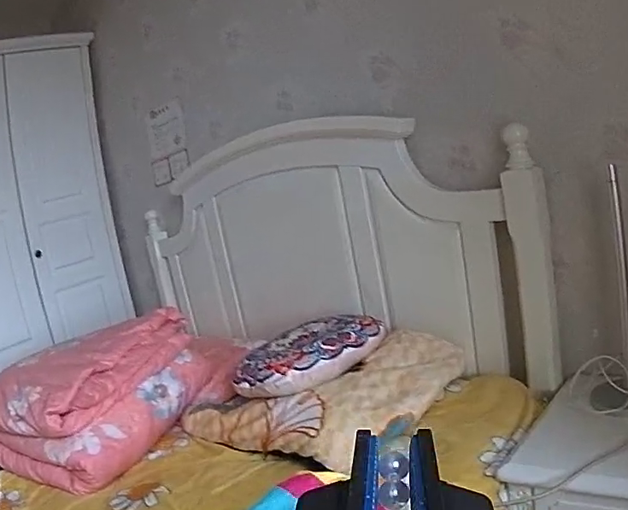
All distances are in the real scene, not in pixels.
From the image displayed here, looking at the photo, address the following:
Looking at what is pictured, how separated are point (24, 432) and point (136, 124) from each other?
1397mm

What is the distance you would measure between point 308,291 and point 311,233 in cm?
17.6

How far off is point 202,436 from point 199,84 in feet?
3.891

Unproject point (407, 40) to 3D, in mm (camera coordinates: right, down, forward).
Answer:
(207, -520, 1182)

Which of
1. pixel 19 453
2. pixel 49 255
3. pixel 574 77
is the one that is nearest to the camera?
pixel 574 77

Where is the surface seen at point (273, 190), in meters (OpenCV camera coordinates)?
(-0.118, -0.189, 1.527)

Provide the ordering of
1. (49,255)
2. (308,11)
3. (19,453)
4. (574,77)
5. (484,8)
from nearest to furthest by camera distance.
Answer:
(574,77), (484,8), (19,453), (308,11), (49,255)

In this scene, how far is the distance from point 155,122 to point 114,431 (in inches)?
51.11

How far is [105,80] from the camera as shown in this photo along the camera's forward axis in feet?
7.415

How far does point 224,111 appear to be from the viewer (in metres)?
1.699

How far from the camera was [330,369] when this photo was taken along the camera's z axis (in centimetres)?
109.7

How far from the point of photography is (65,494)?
3.419 ft

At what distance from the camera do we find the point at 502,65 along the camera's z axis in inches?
40.68

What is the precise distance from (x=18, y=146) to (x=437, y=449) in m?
2.128

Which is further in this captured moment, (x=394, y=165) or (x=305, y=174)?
(x=305, y=174)

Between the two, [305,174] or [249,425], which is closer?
[249,425]

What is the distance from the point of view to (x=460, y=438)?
0.923 meters

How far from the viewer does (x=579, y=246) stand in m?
0.999

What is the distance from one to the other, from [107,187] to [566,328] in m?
2.099

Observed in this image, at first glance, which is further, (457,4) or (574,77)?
(457,4)

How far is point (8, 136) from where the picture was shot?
6.679 feet

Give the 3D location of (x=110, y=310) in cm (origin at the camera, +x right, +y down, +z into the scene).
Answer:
(-96.6, 23.8, 235.6)

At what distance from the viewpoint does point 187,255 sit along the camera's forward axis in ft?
6.315
